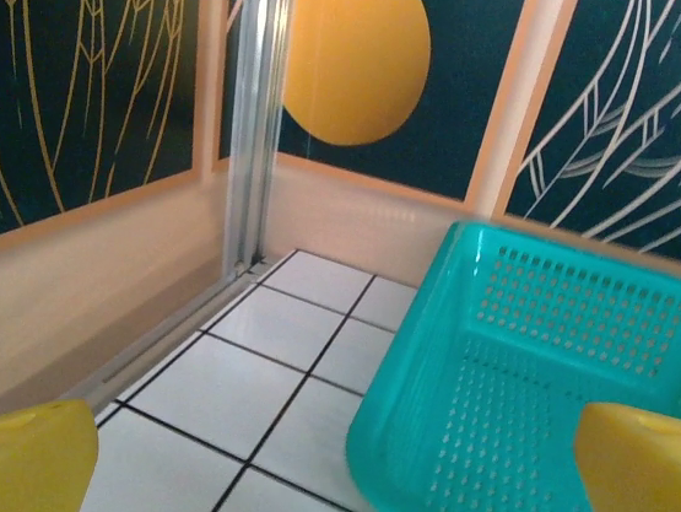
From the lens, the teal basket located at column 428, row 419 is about 0.357 metres away.
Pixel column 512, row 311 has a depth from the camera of 0.477 metres.
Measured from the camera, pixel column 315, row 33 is 0.493 metres away.
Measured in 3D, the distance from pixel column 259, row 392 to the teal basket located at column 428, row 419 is 0.128 metres.
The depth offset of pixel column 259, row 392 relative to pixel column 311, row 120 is -0.160 metres.
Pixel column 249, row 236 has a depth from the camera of 0.585 metres.
